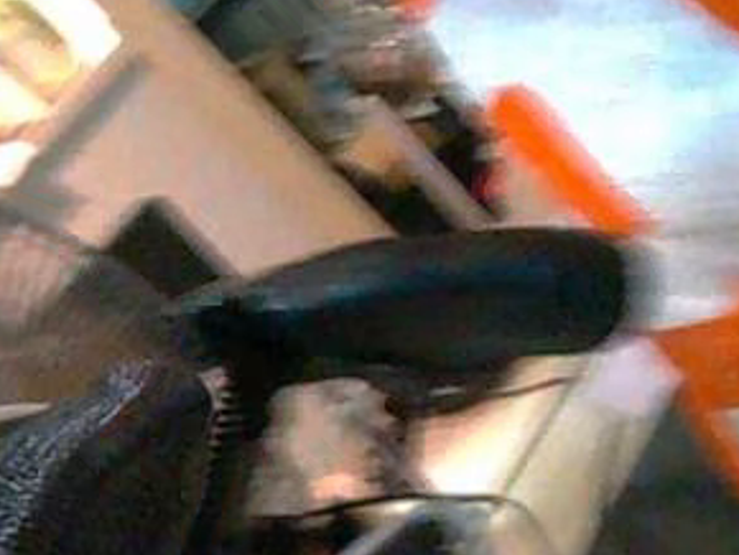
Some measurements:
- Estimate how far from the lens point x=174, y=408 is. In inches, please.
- The distance from the camera to point x=174, y=408 is 3.7 inches.
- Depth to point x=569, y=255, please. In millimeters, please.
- The z-distance from the camera to point x=569, y=255 is 137 millimeters.
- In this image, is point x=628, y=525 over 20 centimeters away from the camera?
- Yes
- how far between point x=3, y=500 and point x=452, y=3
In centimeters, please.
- From point x=3, y=500 to point x=452, y=3 it is 23.1 centimeters.
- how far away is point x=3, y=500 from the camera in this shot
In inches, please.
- Point x=3, y=500 is at a depth of 2.9 inches.
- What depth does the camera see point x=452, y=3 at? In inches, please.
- The depth of point x=452, y=3 is 11.0 inches.
